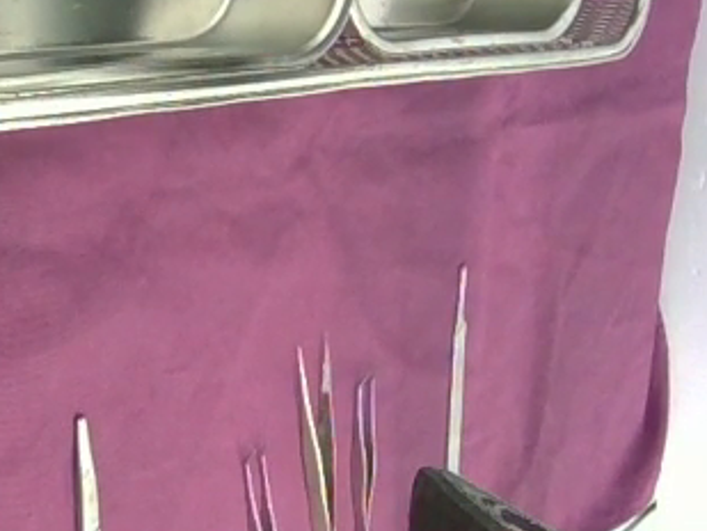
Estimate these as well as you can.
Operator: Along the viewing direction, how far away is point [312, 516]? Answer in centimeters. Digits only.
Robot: 43.6
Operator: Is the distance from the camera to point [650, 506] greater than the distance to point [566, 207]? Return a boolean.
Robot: true
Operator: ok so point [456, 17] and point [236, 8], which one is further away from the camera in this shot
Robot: point [456, 17]
